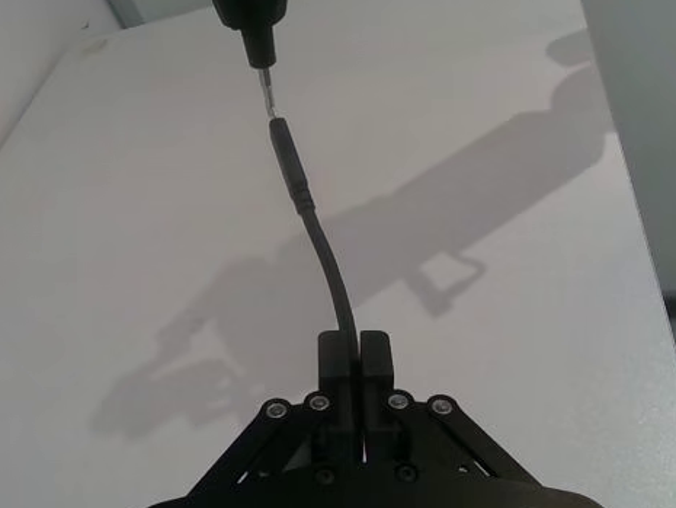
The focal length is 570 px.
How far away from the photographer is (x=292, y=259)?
0.412 m

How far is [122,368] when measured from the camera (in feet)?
1.222

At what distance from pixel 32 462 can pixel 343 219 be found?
0.825ft

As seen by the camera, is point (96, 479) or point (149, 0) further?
point (149, 0)

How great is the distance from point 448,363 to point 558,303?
0.230 ft

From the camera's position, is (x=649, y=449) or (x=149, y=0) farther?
(x=149, y=0)

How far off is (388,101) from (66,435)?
1.176 ft

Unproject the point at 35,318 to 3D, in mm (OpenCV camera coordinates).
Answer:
(-229, 49, 427)

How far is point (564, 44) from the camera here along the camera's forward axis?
48.6 cm

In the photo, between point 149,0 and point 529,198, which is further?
point 149,0

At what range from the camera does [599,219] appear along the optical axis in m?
0.349

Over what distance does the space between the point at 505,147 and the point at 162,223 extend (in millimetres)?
284

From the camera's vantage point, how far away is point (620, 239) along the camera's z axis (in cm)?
33.4

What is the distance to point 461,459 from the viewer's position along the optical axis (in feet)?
0.445

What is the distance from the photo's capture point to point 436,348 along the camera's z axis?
31.7 cm

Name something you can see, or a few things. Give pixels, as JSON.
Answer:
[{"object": "data cable", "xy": [330, 262]}]

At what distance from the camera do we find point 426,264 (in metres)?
0.363

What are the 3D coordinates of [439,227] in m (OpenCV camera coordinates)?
(0.067, -0.017, 0.381)
